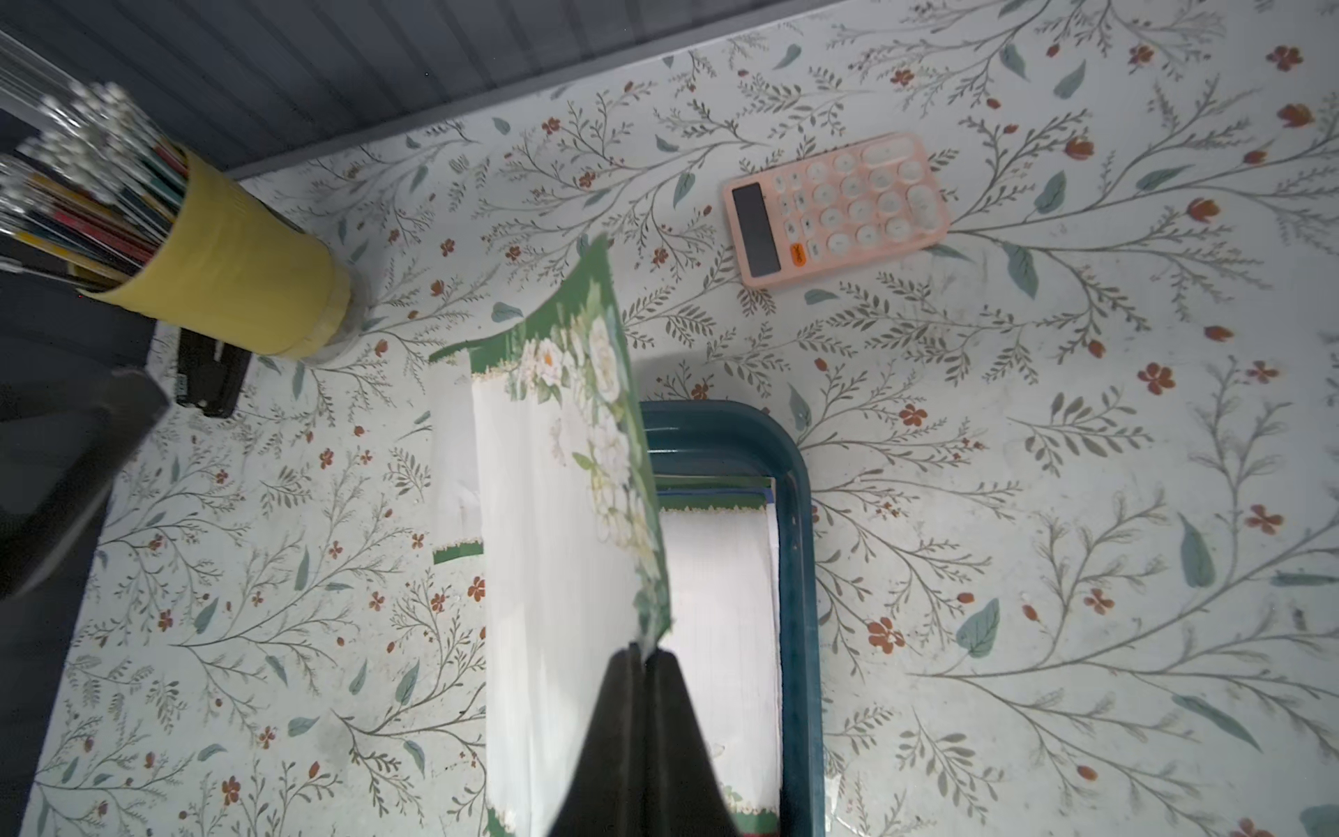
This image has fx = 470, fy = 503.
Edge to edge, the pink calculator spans 87 millimeters.
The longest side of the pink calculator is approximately 143 millimeters.
